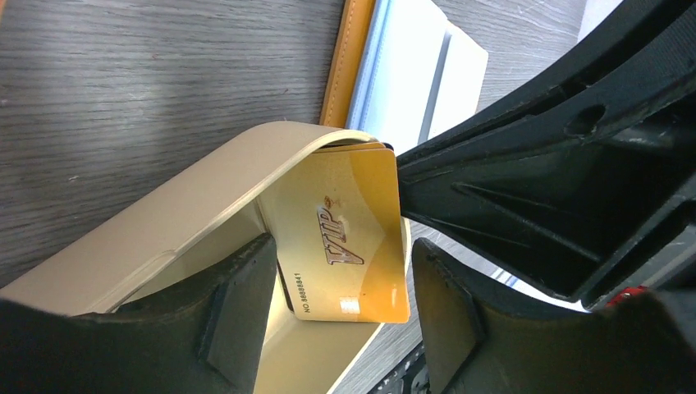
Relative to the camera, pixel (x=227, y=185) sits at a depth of four inches.
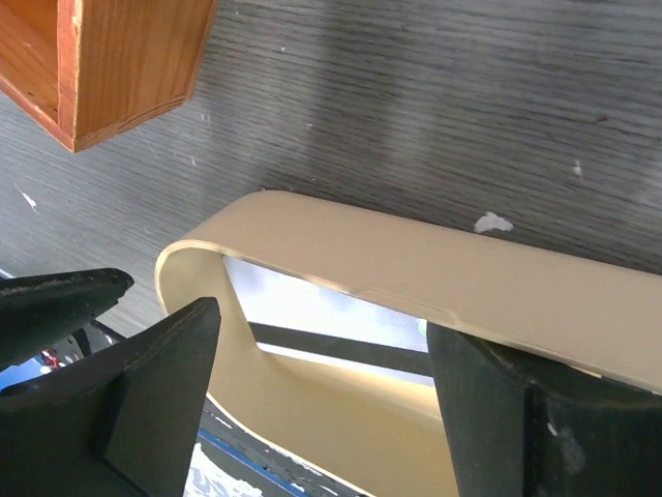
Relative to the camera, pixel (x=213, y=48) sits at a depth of six inches.
